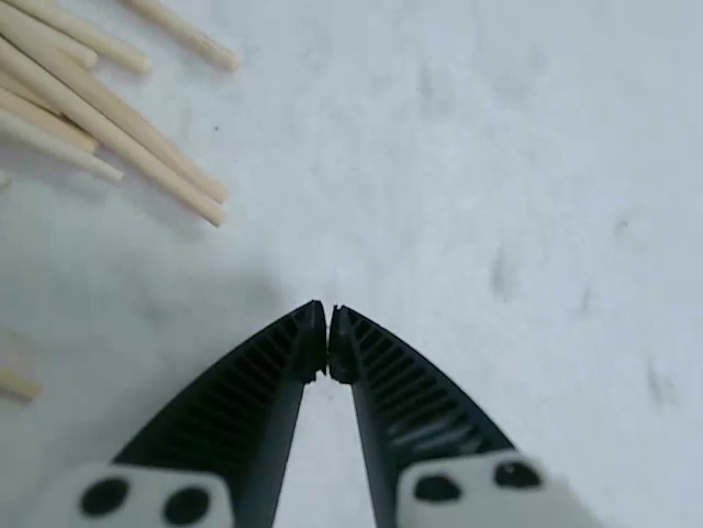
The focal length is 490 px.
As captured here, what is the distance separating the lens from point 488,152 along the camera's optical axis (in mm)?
197

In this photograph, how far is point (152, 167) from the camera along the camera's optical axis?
0.148 metres

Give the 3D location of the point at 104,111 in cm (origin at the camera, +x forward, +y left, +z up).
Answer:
(14.3, 7.4, 4.4)

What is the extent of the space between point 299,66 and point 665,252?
0.175 meters

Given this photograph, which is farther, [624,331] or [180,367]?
[624,331]

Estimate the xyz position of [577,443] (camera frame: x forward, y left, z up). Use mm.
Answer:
(200, -86, -72)

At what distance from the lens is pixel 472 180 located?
19.4 cm

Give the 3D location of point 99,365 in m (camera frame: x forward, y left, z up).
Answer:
(0.146, 0.077, -0.030)

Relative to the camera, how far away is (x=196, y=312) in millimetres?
156

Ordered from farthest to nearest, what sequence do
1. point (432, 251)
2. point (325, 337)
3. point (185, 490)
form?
1. point (432, 251)
2. point (325, 337)
3. point (185, 490)

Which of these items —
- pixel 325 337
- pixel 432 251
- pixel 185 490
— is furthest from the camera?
pixel 432 251

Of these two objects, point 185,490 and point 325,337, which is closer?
point 185,490

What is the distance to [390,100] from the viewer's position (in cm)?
18.4

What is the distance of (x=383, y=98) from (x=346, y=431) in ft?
0.392

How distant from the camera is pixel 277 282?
0.165 metres

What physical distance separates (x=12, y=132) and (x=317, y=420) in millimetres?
124

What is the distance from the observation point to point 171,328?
0.502ft

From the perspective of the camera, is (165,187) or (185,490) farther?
(165,187)

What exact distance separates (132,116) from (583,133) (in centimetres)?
17.5

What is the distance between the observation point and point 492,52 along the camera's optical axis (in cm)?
19.8

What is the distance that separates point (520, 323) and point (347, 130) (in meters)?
0.101

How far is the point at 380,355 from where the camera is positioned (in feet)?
0.376

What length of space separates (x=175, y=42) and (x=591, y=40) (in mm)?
171
